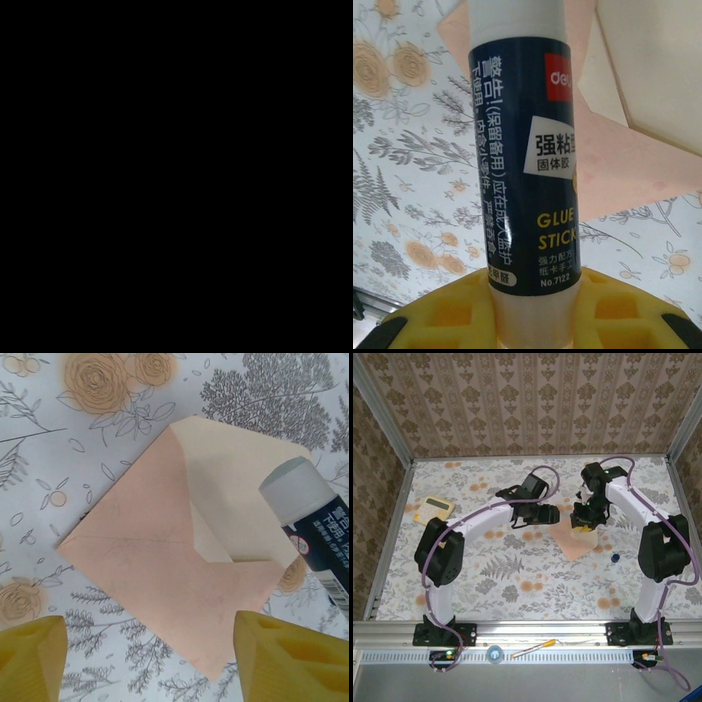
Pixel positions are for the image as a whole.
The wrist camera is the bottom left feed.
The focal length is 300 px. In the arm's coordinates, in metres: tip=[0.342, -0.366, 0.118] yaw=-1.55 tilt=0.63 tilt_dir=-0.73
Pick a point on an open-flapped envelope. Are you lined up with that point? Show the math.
Open-flapped envelope: pixel (155, 565)
Where the gripper would land if lowered vertically: (76, 575)
Gap right in the image: about 0.053 m
Gap up in the image: about 0.002 m
Image right, in the arm's axes = (cos(yaw), sin(yaw)) = (cos(-1.55), sin(-1.55)) = (0.021, -1.000)
Image up, in the arm's axes = (-sin(yaw), cos(yaw)) = (1.000, 0.021)
Move = gap right * image right + gap up * image up = 0.053 * (0.021, -1.000) + 0.002 * (1.000, 0.021) = (0.003, -0.053) m
New position = tip + move = (0.342, -0.366) + (0.003, -0.053) = (0.345, -0.419) m
Length of the move = sqrt(0.003^2 + (-0.053)^2) = 0.053 m
Lined up (within 0.02 m)? 0.053 >= 0.02, so no
